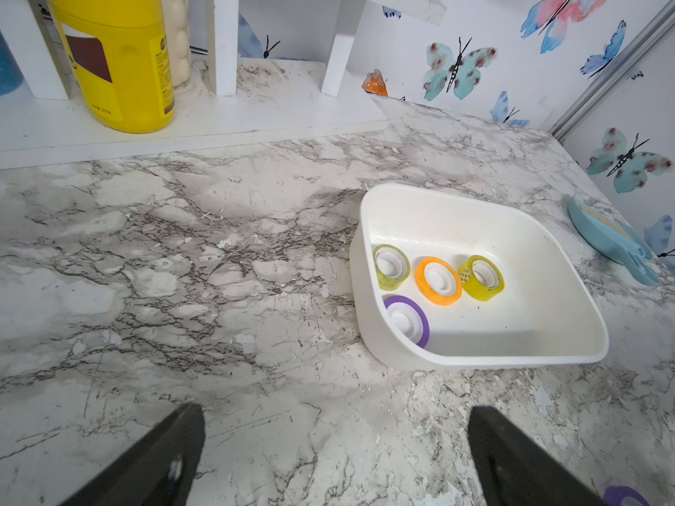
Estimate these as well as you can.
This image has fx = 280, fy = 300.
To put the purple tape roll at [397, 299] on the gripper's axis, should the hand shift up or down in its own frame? Go down.
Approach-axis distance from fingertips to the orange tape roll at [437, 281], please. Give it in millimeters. Approx. 199 mm.
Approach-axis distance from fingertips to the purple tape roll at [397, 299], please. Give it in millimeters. Approx. 166 mm.
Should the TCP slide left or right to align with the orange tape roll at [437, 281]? Right, as far as I can tell.
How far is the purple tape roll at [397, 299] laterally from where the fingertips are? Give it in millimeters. Maybe 60 mm to the right.
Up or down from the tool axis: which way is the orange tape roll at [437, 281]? You'd move down.
